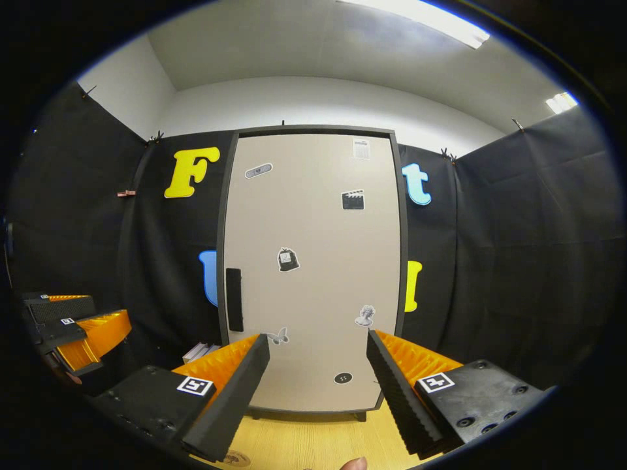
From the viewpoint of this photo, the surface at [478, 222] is seventy-seven centimetres away.
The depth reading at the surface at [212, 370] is eight centimetres.
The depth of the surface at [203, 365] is eight centimetres.
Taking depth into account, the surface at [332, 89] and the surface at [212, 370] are one hundred fifty-three centimetres apart.
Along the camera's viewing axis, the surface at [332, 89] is one hundred six centimetres out.
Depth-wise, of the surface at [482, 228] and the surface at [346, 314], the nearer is the surface at [346, 314].
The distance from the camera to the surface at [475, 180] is seventy-eight centimetres.
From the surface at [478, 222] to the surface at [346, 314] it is eighty-five centimetres.
